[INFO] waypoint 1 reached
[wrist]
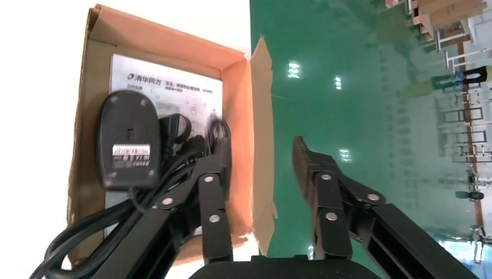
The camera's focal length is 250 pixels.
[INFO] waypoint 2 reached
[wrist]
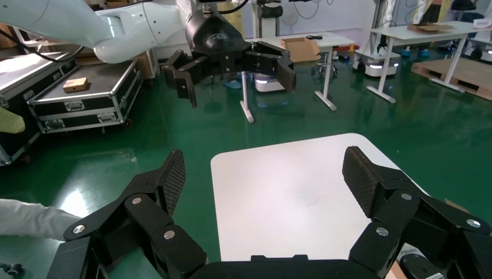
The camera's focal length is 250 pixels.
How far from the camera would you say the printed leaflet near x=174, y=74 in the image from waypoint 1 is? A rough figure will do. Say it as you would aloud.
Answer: Three hundred four millimetres.
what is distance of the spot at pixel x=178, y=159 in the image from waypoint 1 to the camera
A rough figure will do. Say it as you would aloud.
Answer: Two hundred seventy-two millimetres.
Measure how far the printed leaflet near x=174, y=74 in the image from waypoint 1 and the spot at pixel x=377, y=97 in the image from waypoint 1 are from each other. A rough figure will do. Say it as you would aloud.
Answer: Two thousand five hundred twenty-nine millimetres.
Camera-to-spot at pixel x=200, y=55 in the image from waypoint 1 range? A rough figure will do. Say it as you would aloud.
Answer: Three hundred two millimetres.
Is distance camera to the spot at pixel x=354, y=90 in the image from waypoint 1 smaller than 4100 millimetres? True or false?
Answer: True.
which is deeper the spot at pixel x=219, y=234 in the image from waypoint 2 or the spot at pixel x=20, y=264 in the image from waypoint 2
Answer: The spot at pixel x=20, y=264 in the image from waypoint 2.
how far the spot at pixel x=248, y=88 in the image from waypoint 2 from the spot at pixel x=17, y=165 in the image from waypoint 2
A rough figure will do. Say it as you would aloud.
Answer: Two thousand five hundred five millimetres.
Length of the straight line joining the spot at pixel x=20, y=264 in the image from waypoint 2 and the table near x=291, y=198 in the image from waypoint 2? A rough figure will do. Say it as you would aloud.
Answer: One thousand six hundred eighty-four millimetres.
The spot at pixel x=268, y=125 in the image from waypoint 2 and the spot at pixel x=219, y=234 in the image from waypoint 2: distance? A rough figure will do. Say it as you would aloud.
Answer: Two thousand six millimetres.
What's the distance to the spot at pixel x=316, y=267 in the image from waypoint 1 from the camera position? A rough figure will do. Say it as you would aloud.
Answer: Seventy-three millimetres.
